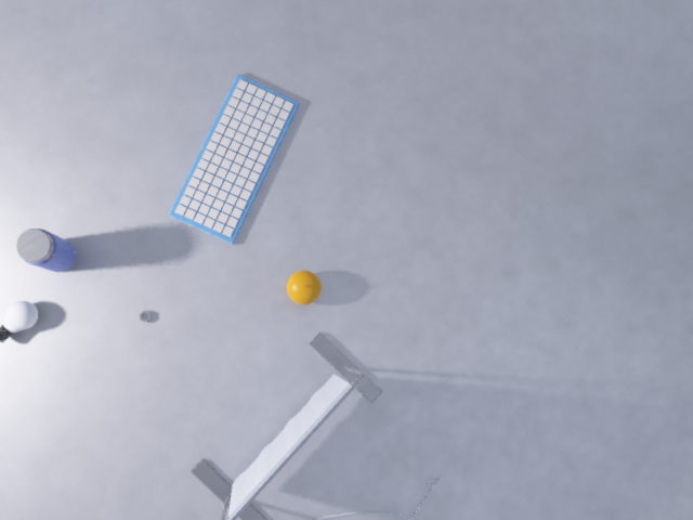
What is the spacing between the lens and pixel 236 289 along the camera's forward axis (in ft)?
4.324

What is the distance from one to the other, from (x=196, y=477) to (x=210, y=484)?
0.093 feet

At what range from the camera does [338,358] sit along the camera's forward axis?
1.312 metres

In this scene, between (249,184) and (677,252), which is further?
(677,252)

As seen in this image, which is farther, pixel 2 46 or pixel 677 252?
pixel 677 252

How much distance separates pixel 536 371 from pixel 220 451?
0.613 m

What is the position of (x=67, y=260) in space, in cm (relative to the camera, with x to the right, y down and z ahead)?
(-49.0, 0.1, 124.5)

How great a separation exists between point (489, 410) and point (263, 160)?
0.636 meters

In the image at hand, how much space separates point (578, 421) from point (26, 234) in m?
1.047

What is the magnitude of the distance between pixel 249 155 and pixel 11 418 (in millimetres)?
633

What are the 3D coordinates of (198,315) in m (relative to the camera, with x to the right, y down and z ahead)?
(-0.272, 0.103, 1.305)

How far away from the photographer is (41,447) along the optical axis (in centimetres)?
125.0

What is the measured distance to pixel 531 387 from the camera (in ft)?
4.451

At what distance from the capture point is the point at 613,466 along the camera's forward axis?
4.450 ft

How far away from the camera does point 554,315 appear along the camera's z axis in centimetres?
137.8

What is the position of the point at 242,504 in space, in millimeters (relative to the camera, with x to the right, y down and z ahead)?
(-152, 355, 1031)

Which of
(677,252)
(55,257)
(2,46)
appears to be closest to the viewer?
(55,257)

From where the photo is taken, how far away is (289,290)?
1285mm

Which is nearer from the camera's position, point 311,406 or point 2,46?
point 311,406

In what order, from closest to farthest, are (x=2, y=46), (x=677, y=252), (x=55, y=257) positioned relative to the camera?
(x=55, y=257) < (x=2, y=46) < (x=677, y=252)

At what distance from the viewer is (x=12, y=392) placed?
1.255 meters

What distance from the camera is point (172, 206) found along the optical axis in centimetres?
131.0

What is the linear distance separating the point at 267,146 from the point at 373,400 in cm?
51.3
